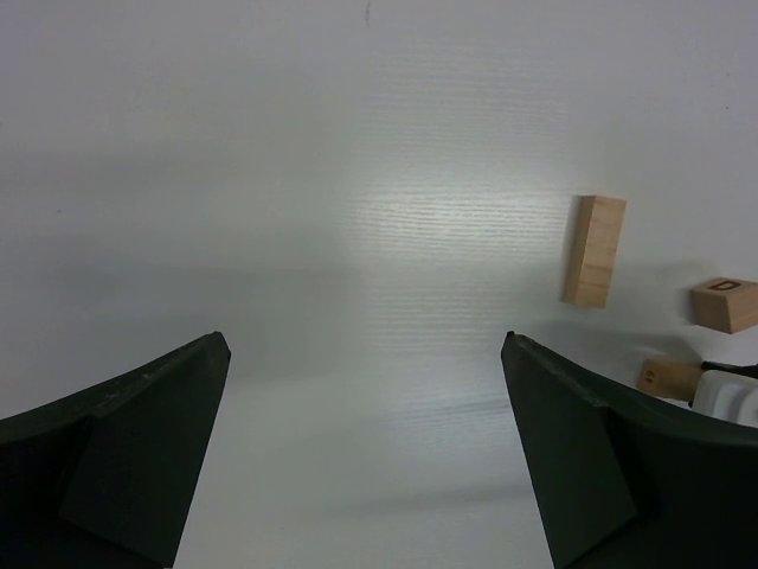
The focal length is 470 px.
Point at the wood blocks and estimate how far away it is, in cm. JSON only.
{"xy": [592, 249], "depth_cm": 31.3}
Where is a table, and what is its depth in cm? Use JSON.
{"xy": [415, 213], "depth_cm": 29.9}
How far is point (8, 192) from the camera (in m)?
0.256
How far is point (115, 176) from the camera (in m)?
0.264
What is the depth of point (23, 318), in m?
0.266
